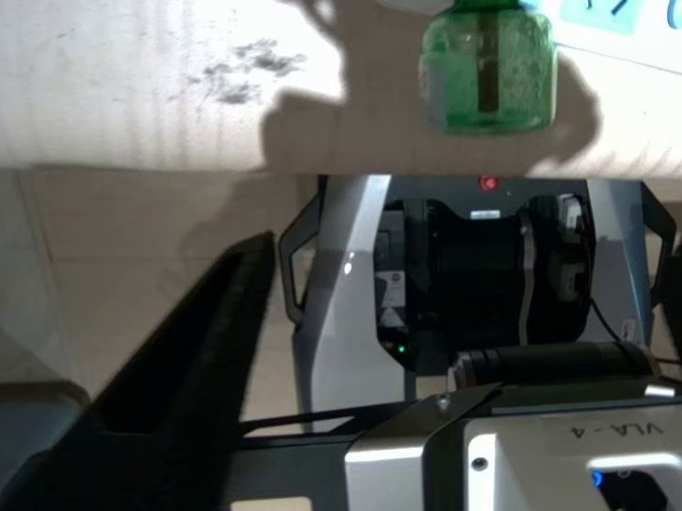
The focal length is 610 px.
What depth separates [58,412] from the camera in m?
1.206

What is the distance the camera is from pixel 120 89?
301mm

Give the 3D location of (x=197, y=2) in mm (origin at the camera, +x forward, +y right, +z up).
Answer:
(282, -62, 112)

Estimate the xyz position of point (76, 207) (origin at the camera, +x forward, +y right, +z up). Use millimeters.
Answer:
(1079, -435, 78)

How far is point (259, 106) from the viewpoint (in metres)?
0.300

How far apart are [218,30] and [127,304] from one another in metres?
0.934

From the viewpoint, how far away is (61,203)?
1086 mm

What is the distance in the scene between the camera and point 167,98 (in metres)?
0.301

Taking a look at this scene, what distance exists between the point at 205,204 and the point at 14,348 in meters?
0.466

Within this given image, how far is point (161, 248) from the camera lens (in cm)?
109.1

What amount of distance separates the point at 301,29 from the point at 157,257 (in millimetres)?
871

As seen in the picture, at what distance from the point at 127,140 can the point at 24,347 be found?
102.0cm

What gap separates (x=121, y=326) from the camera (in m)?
1.162

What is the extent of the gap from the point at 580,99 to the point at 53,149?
10.13 inches

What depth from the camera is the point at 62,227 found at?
1.100 metres

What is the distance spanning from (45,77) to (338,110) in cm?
13.4

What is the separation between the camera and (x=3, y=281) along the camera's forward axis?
1137 millimetres

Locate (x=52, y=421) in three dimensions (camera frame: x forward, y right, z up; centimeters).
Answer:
(117.7, -52.6, -30.8)
